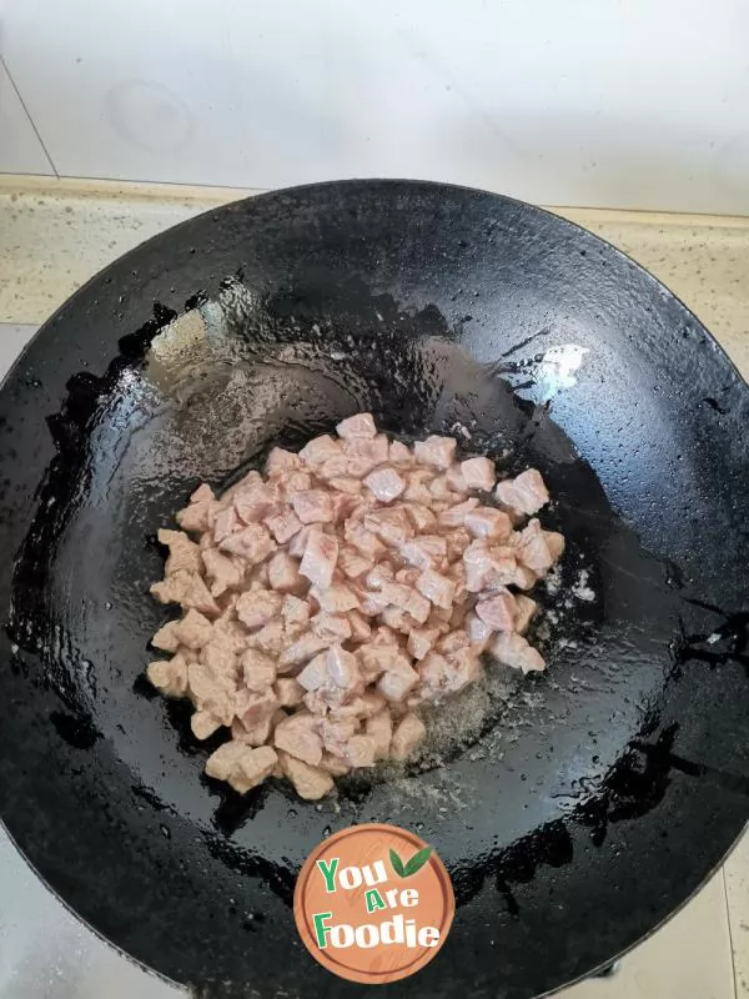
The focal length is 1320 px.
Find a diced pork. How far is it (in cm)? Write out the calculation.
Pixel: (346, 601)
Edges: (166, 694), (537, 477)
Size in pixels = sqrt((537 - 166)^2 + (694 - 477)^2) = 430 px
Real size ≈ 17.7 cm
Depth = focal length * real size / size in pixels = 1320 * 17.7 / 430 = 54.3 cm
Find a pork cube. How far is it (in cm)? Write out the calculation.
Pixel: (185, 592)
Edges: (154, 583), (217, 605)
Size in pixels = sqrt((217 - 154)^2 + (605 - 583)^2) = 67 px
Real size ≈ 2.7 cm
Depth = focal length * real size / size in pixels = 1320 * 2.7 / 67 = 53.2 cm
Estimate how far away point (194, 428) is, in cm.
57.4
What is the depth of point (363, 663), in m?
0.530
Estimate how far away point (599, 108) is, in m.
0.605
